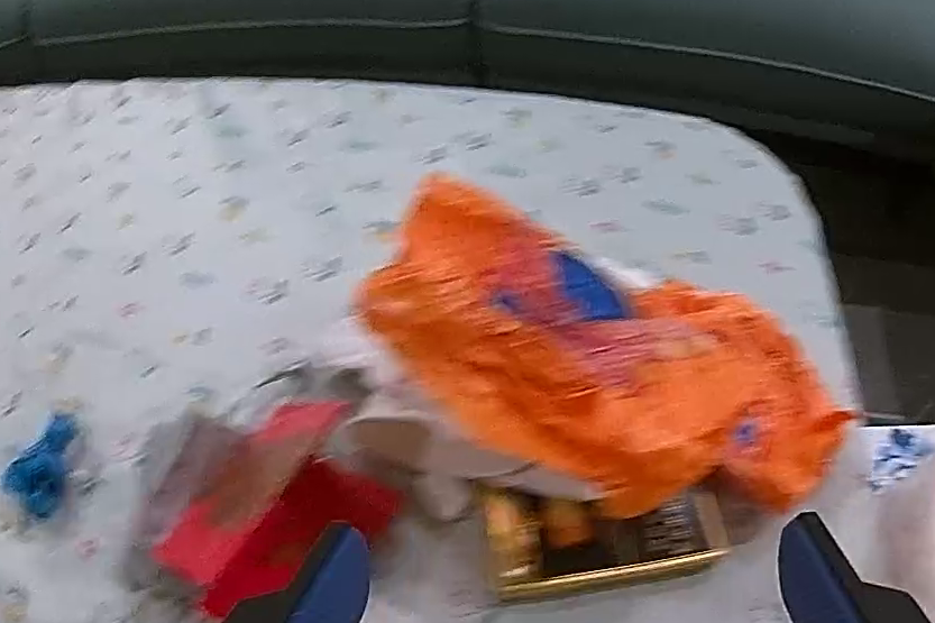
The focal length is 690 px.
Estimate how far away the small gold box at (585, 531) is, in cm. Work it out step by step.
Actual size ≈ 9.9 cm
Endpoints: (486, 545), (723, 513)
Apparent size = √((723 − 486)² + (545 − 513)²) = 239 px
Distance = focal length × actual size / apparent size = 690 × 9.9 / 239 = 28.6 cm
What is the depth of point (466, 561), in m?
0.27
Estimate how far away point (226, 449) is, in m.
0.26
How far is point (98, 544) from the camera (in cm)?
24.5
